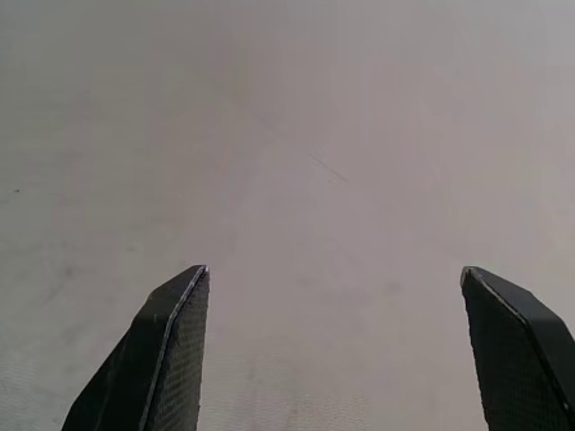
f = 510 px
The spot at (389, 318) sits 19.1 cm from the camera.
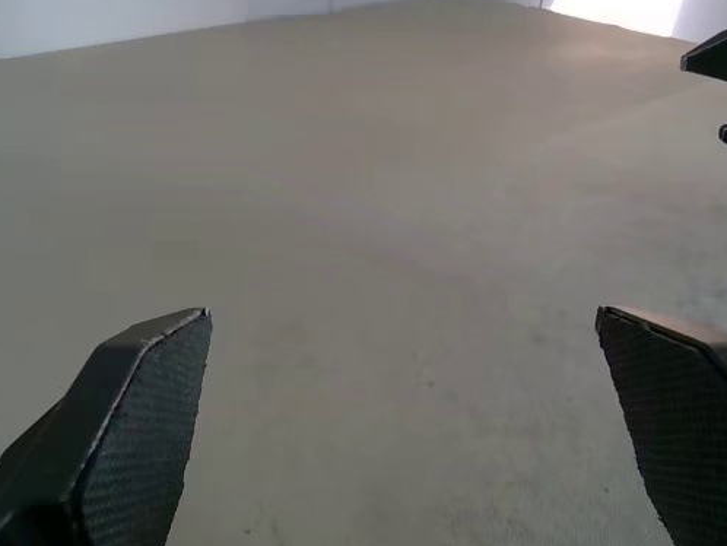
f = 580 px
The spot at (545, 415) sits 19.1 cm from the camera.
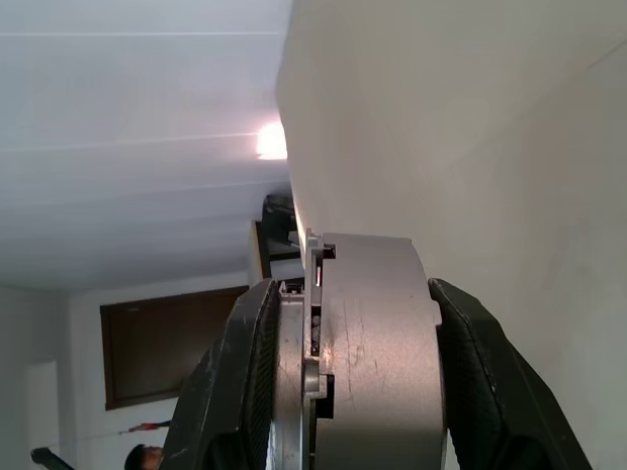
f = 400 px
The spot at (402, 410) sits 7.1 cm from the camera.
